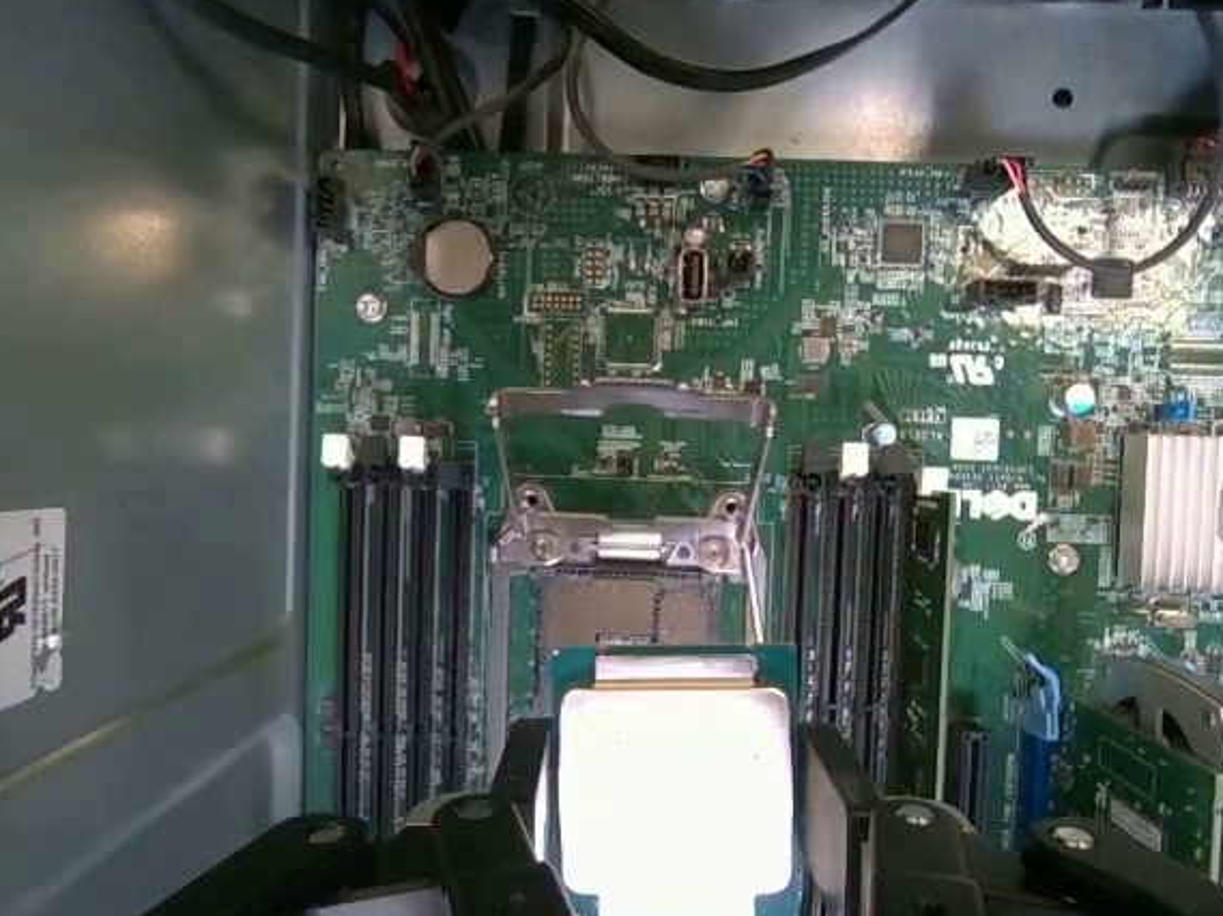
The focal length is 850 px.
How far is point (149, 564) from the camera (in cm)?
16.6
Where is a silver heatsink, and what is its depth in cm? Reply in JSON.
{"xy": [1206, 504], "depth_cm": 22.2}
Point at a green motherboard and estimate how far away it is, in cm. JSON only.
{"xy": [553, 334], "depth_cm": 23.7}
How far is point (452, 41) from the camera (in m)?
0.25
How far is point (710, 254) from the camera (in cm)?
23.4
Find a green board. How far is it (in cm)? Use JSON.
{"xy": [850, 327], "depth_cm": 23.4}
